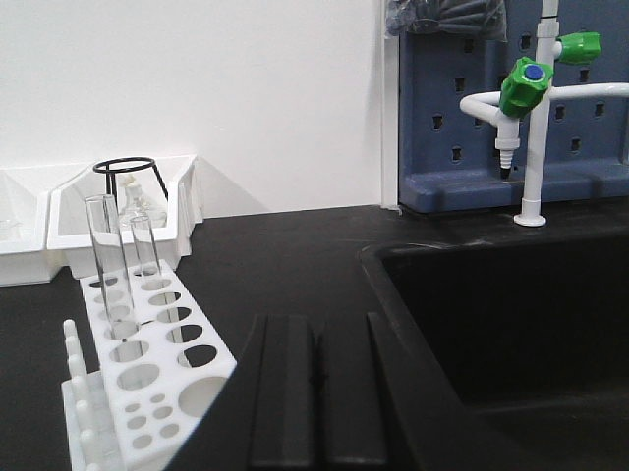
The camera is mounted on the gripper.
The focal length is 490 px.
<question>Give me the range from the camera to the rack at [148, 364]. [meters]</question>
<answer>0.288 metres</answer>
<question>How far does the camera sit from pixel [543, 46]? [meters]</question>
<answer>0.636 metres</answer>
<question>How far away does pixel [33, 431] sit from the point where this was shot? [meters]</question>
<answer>0.376 metres</answer>
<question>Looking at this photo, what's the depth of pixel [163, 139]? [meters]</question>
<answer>0.790 metres</answer>
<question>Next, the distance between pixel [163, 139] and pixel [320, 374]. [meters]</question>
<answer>0.757 metres</answer>
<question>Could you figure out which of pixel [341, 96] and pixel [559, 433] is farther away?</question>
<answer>pixel [341, 96]</answer>
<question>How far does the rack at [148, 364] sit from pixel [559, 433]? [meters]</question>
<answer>0.613 metres</answer>
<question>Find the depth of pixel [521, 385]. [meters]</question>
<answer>0.733 metres</answer>
